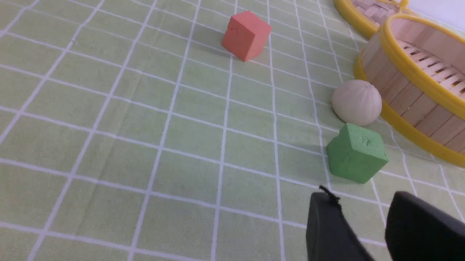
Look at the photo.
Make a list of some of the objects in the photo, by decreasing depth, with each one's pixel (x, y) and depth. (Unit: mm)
round wooden basket: [366, 16]; 530 mm
round wooden basket: [416, 65]; 345 mm
red block: [246, 35]; 338 mm
white ball: [358, 102]; 335 mm
green block: [357, 153]; 267 mm

